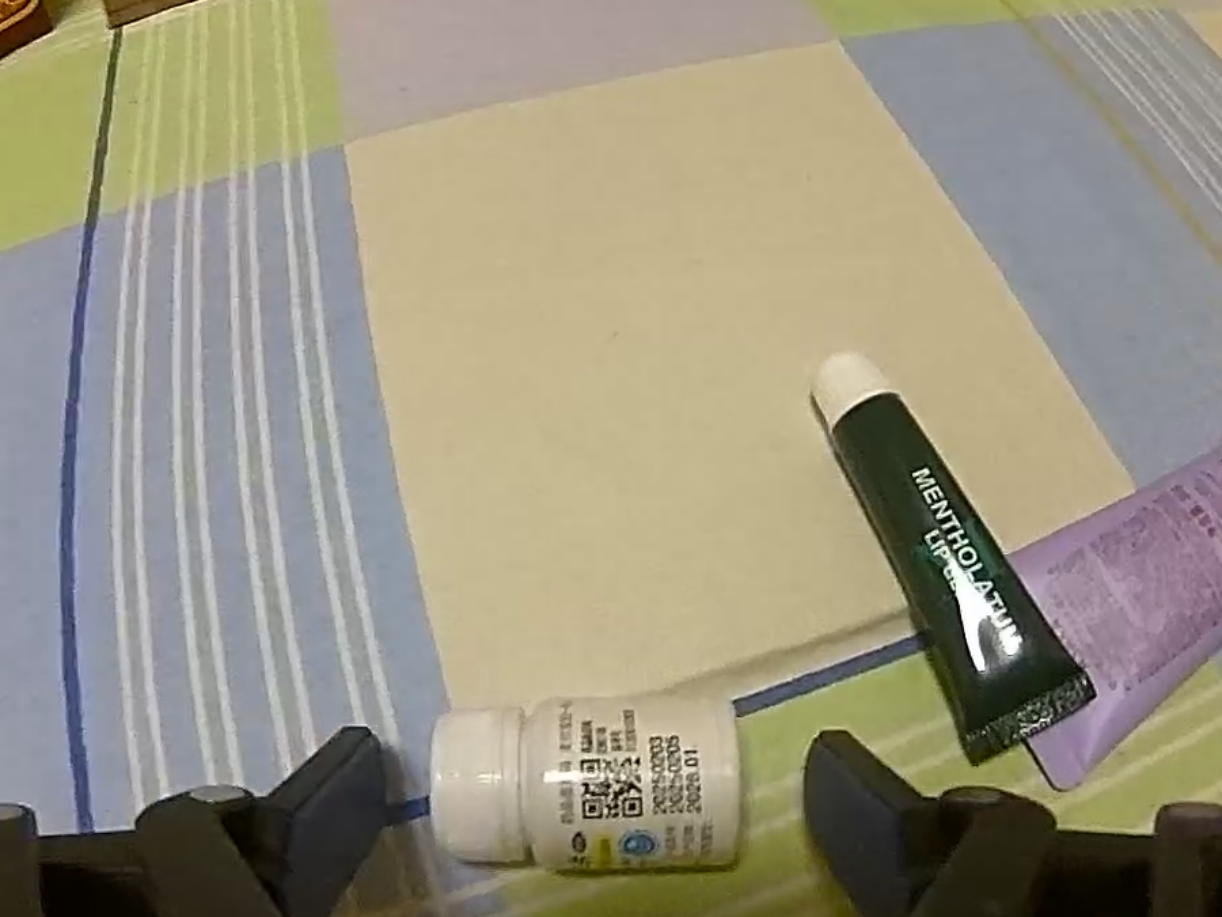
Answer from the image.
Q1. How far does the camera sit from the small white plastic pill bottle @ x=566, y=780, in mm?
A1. Close to 139 mm.

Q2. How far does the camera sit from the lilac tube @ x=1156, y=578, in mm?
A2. Close to 165 mm.

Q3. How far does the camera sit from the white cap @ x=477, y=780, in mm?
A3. Close to 141 mm.

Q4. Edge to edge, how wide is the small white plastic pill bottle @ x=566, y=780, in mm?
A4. 26 mm wide.

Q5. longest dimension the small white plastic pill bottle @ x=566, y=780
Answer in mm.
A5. I'd guess 44 mm.

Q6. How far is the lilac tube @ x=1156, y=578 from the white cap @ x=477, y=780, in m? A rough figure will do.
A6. Approximately 0.12 m.

